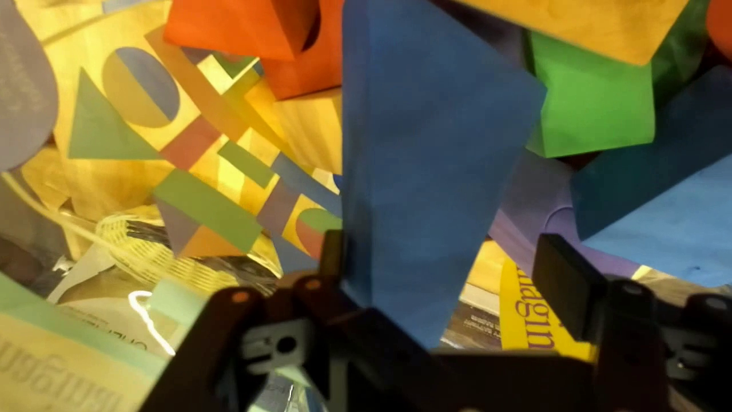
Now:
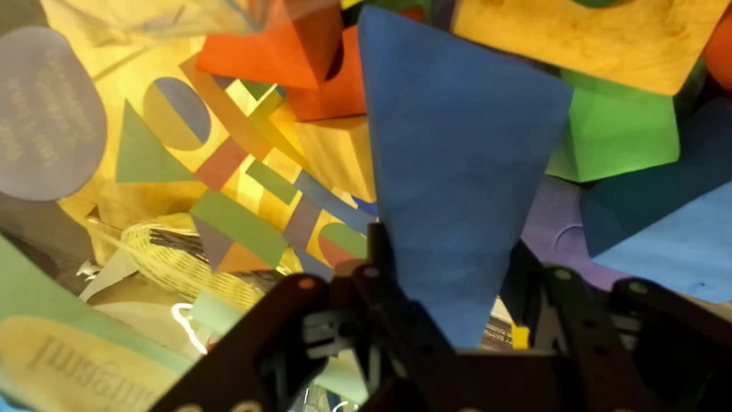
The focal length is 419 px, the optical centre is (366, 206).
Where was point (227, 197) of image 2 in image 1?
[196, 178]
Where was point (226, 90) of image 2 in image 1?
[198, 66]
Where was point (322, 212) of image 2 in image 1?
[301, 197]
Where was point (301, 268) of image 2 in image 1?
[276, 255]
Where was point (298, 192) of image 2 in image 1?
[275, 175]
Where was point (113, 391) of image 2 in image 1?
[59, 386]
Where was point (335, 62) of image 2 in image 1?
[313, 31]
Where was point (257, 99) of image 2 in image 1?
[232, 77]
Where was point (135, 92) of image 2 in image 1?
[93, 61]
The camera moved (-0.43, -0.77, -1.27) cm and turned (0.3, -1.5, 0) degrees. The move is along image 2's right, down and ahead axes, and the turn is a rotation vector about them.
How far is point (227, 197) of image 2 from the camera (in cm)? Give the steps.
Match in image 1: (196, 178)
Lens distortion: small
With the camera's turn undone = (196, 178) rotated by (-0.3, 1.5, 0) degrees = (209, 180)
Parallax in x = 209 - 227 = -18 px
Pixels from centre = 209 - 366 = -157 px
Depth = (focal length · move right - pixels from centre · move ahead) / parallax = (419 · (-0.43) - (-157) · (-1.27)) / (-18) = (-180.17 - 199.39) / (-18) = -379.56 / (-18) = 21.1 cm
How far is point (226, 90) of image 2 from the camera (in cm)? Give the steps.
Match in image 1: (198, 66)
Lens distortion: small
With the camera's turn undone = (198, 66) rotated by (-0.3, 1.5, 0) degrees = (211, 70)
Parallax in y = 70 - 90 = -20 px
Pixels from centre = 70 - 206 = -136 px
Depth = (focal length · move down - pixels from centre · move ahead) / parallax = (419 · (-0.77) - (-136) · (-1.27)) / (-20) = (-322.63 - 172.72) / (-20) = -495.35 / (-20) = 24.8 cm
